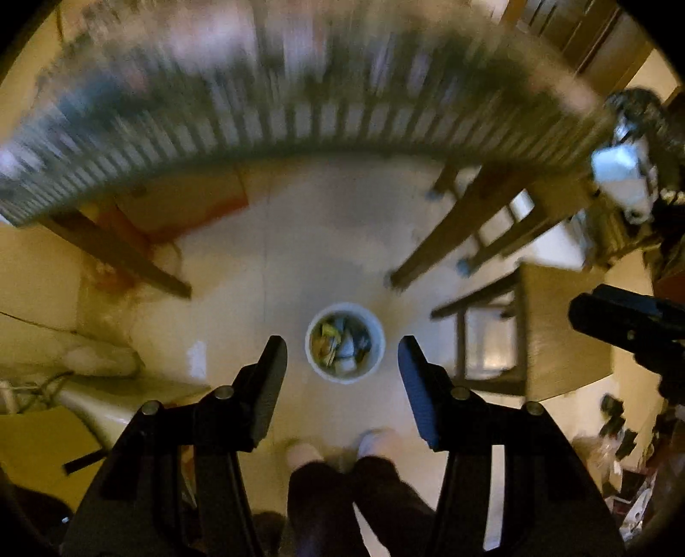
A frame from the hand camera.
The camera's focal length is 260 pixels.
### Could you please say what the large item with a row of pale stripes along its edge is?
It appears to be a patterned cloth covering a table.

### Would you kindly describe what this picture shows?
A view looking down at a tiled floor shows a white bin with items in it, a cloth-covered table, wooden furniture, black gripper fingers and a person's legs in dark trousers.

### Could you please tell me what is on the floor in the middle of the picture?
It is a round white bin with some items inside it.

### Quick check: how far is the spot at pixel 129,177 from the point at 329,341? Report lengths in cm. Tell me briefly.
They're about 53.6 cm apart.

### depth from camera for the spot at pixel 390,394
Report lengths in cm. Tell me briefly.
69.4 cm.

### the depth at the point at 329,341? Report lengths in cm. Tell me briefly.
The camera is 61.6 cm from the point at 329,341.

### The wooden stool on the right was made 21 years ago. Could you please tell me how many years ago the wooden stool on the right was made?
It was made 21 years ago.

